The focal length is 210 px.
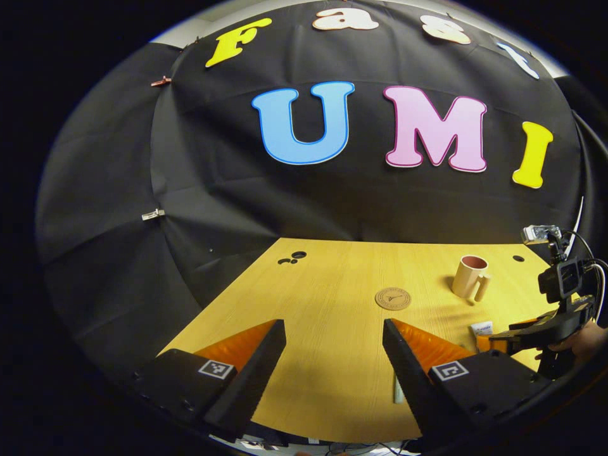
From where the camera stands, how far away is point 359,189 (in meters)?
0.63

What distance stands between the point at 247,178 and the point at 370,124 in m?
0.46

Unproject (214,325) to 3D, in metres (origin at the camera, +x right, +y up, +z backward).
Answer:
(-0.210, -0.240, -0.374)

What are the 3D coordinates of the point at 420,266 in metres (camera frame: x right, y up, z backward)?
(0.351, -0.135, -0.531)

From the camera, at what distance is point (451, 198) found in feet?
1.79

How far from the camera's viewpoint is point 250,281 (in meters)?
0.54

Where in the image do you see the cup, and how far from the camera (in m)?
[469,277], 0.340 m

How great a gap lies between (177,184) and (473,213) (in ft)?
3.64

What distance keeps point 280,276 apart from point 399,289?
1.070ft

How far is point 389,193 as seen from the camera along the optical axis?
0.61 metres

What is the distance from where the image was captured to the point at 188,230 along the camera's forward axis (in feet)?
2.28

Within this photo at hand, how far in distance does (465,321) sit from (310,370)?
343 mm

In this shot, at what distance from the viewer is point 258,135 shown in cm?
60.5

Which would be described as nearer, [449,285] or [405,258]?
[449,285]

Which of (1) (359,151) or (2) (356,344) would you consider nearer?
(2) (356,344)

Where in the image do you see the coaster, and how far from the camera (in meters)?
[392, 298], 0.422 meters

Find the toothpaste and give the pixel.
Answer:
[481,329]

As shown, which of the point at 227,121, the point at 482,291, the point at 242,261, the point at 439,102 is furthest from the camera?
the point at 242,261

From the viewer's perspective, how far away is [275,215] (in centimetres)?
75.2

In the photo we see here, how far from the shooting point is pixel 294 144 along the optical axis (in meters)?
0.59
